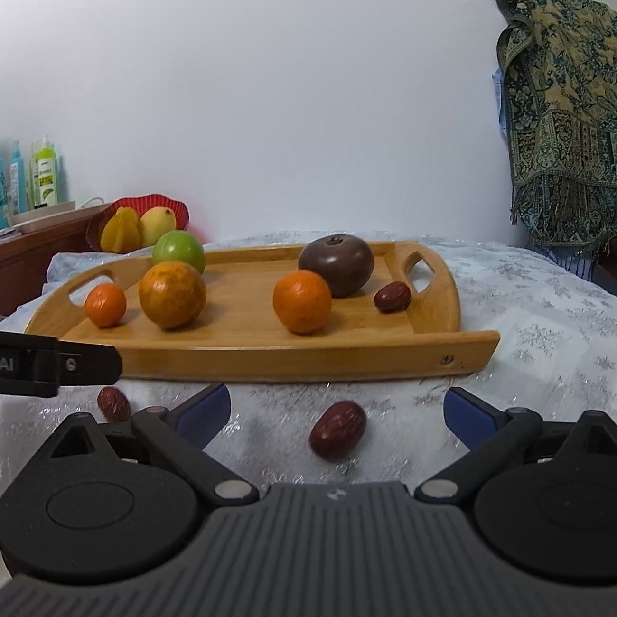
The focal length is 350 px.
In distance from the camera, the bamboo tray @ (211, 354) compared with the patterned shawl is closer.
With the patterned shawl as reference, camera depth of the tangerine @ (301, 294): closer.
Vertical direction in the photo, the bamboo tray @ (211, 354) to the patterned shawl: up.
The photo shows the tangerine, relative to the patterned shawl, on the left.
